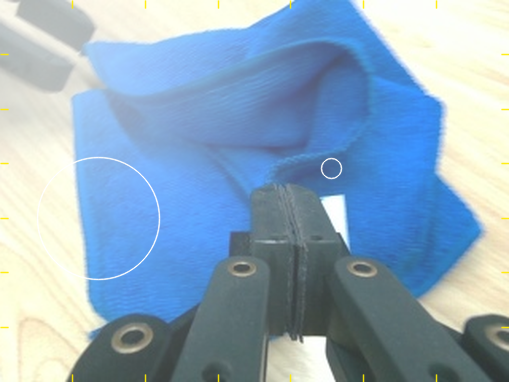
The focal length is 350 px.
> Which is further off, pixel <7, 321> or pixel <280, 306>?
pixel <7, 321>
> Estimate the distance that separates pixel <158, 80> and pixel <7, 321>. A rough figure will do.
13 centimeters
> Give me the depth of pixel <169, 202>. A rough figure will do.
16 centimeters
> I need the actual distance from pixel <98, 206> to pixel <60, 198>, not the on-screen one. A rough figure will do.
3 centimeters
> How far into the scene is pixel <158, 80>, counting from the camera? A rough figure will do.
18 centimeters
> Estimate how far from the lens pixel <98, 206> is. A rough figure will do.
16 centimeters
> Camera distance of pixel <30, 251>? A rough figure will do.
15 centimeters
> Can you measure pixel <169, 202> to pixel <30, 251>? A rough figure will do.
6 centimeters
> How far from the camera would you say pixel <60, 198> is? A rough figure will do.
17 centimeters
